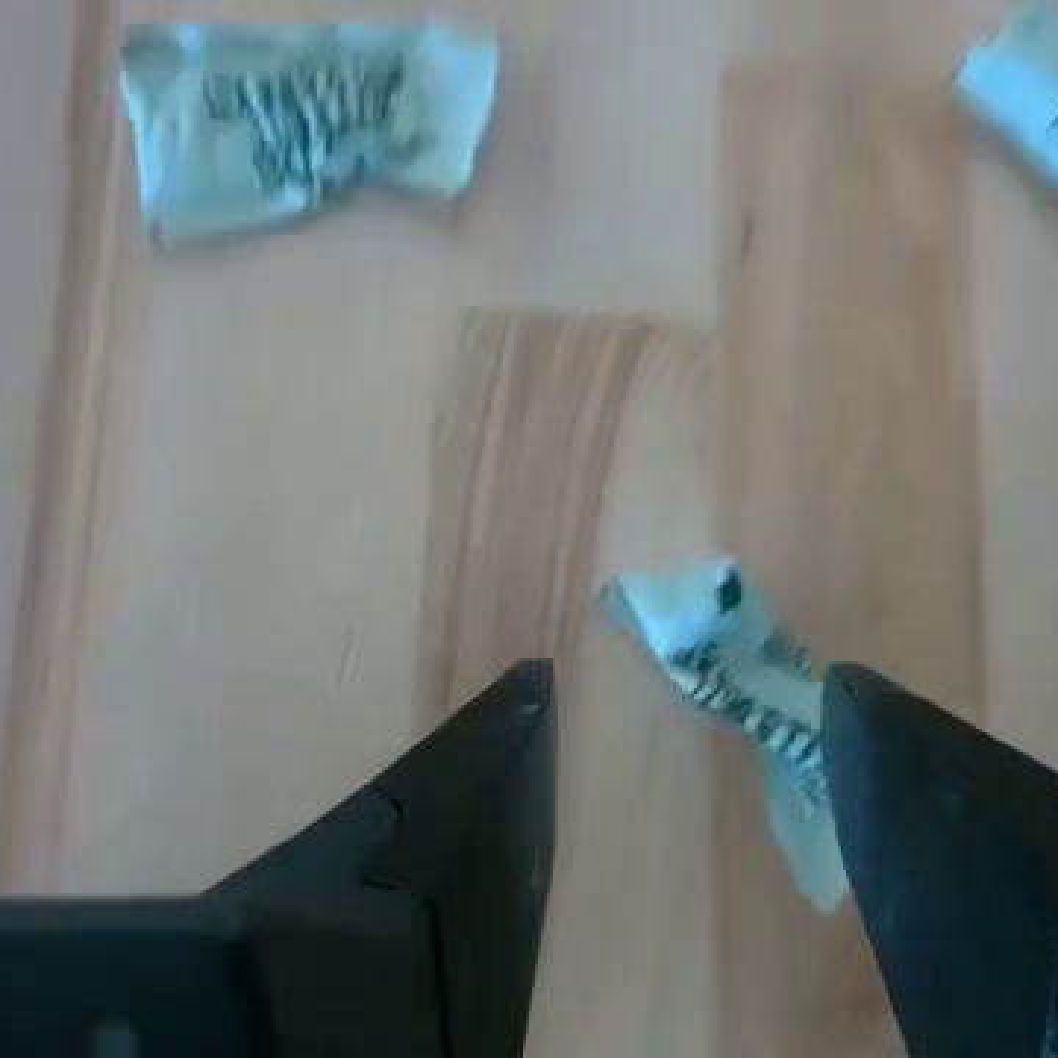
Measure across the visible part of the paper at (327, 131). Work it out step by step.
True size ≈ 5.2 cm
Opposite edges: (134, 133), (483, 130)
Size in pixels = √((483 − 134)² + (133 − 130)²) = 349 px
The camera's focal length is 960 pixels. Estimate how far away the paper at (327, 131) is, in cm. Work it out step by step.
Distance = focal length × true size / size in pixels = 960 × 5.2 / 349 = 14.3 cm
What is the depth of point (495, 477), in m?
0.144
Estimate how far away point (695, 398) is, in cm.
14.9
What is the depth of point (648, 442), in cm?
14.7
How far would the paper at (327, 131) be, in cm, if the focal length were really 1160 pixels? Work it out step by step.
Distance = focal length × true size / size in pixels = 1160 × 5.2 / 349 = 17.3 cm
